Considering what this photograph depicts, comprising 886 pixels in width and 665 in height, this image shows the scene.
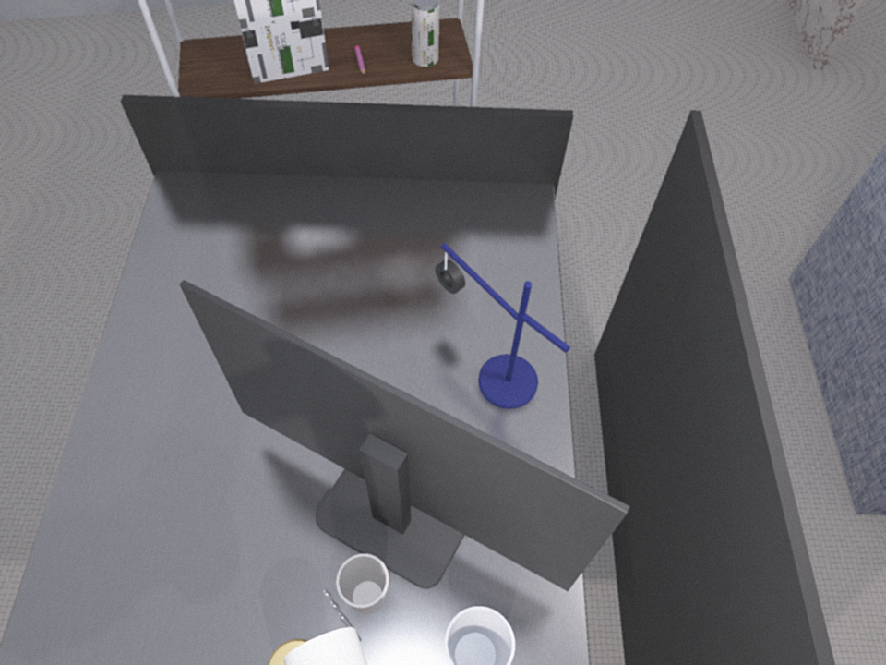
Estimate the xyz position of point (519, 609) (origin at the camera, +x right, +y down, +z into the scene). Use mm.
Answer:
(112, 408, 1057)

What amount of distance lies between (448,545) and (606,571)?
2.832ft

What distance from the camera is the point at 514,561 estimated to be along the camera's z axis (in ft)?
3.310

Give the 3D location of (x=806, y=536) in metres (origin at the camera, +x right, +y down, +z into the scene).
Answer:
(0.945, 0.530, 1.864)

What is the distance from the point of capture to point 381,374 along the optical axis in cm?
126.1

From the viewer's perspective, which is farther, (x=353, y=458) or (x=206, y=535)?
(x=206, y=535)

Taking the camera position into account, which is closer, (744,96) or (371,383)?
(371,383)

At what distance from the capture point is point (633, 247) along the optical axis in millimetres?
2362

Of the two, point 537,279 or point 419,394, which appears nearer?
point 419,394

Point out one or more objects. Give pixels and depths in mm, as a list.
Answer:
- cup (363, 583): 1068 mm

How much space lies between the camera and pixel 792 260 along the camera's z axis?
2347 millimetres

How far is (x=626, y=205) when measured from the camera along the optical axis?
96.87 inches

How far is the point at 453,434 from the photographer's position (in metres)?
0.770

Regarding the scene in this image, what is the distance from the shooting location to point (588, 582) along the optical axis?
1790mm

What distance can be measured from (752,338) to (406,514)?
0.587 meters

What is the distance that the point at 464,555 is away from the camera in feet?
3.598

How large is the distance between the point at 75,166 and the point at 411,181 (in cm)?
159.4

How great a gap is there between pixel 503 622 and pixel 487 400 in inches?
15.26
